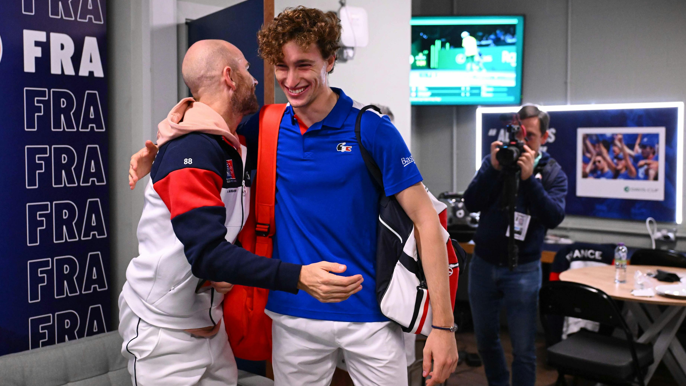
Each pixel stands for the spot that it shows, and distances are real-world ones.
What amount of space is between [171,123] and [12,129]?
3.96ft

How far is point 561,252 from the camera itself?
4.14m

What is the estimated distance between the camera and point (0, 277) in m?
2.30

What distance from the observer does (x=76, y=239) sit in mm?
2500

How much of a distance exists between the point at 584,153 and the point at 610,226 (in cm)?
68

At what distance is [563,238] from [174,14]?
389 cm

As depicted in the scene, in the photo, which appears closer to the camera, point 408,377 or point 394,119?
point 408,377

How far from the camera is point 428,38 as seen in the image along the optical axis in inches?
216

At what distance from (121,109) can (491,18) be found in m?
3.83

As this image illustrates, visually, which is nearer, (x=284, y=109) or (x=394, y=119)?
(x=284, y=109)

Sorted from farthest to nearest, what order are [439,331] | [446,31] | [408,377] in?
[446,31]
[408,377]
[439,331]

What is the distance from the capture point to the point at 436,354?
152 centimetres

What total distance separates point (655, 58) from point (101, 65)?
14.1 feet

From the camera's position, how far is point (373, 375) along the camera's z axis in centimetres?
156

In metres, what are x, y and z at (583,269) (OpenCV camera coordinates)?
(1.59, 0.51, 3.67)

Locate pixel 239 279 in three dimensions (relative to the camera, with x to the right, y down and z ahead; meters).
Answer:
(-0.25, 0.20, 1.32)

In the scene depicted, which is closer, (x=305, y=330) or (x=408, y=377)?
(x=305, y=330)

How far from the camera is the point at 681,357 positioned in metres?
3.23

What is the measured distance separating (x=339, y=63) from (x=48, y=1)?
1.55 metres

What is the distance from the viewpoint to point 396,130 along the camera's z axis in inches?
62.1

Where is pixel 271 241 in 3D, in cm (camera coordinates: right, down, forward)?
(-21, 15, 167)

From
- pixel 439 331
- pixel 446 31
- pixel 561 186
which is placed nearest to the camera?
pixel 439 331

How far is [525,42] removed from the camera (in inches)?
211
